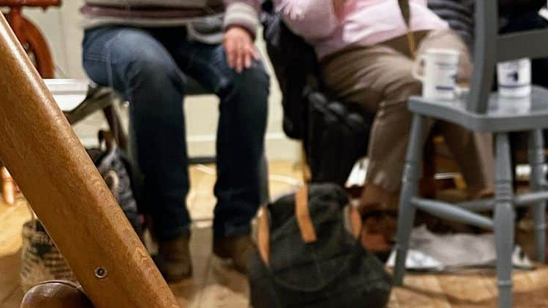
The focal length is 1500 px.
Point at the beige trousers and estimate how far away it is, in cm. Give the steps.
Location: (392, 114)
Edges: (350, 49), (479, 191)
Size in pixels = √((479 − 350)² + (191 − 49)²) = 192 px
True size ≈ 58.8 cm
Distance = focal length × true size ÷ size in pixels = 1500 × 58.8 ÷ 192 = 459.4 cm
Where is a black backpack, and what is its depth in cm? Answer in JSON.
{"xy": [313, 264], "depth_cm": 396.2}
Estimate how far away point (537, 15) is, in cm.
476.4
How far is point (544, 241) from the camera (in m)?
4.604
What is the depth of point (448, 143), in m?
4.789
